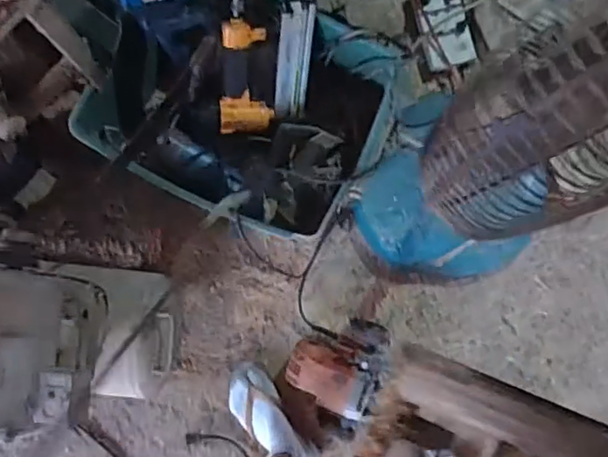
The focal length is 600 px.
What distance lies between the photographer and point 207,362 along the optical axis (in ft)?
4.30

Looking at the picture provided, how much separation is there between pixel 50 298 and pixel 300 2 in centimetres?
65.0

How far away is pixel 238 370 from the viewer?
1.30m

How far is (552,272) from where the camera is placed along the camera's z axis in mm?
1282

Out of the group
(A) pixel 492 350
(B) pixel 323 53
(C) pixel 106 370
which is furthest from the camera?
(A) pixel 492 350

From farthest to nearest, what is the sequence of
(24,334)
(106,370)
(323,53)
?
(323,53), (106,370), (24,334)

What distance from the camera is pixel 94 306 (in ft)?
3.46

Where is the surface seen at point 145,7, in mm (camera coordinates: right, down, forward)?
(-273, -380, 1068)

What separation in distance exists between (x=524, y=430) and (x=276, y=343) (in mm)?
896

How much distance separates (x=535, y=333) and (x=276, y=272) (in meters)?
0.58

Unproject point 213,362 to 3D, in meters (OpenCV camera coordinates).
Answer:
(-0.200, 0.295, 1.309)

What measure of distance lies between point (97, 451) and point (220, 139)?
2.381 feet

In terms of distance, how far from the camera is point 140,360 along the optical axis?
1050 mm

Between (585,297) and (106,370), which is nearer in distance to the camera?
(106,370)

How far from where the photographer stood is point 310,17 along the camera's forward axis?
3.560 ft

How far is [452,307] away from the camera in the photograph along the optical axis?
129.6 cm

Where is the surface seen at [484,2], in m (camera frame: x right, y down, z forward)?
(0.388, -0.485, 1.308)

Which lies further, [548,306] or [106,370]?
[548,306]

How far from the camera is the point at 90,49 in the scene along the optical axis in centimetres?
114.9

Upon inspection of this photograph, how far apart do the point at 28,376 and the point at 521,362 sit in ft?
3.15

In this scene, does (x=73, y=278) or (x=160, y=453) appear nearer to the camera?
(x=73, y=278)

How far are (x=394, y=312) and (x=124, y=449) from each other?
662 millimetres

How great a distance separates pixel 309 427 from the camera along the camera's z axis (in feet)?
4.15
